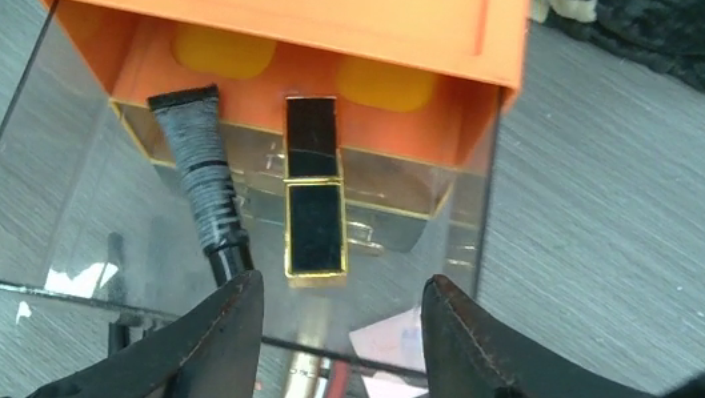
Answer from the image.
Is the spot at pixel column 624, row 328 in excess of 19 cm from the lens? True or false?
True
Where along the depth axis is the spot at pixel column 373, row 65, counting from the camera? No need to be exact. Answer in a sentence.
The spot at pixel column 373, row 65 is at a depth of 26 cm.
Need to know the nearer one: the spot at pixel column 352, row 29 or the spot at pixel column 409, row 324. Answer in a sentence.
Of the two, the spot at pixel column 352, row 29 and the spot at pixel column 409, row 324, the one nearest the camera is the spot at pixel column 352, row 29.
Camera distance of the spot at pixel column 399, row 33? No need to be exact. Answer in a sentence.
Relative to the camera, the spot at pixel column 399, row 33 sits at a depth of 19 cm.
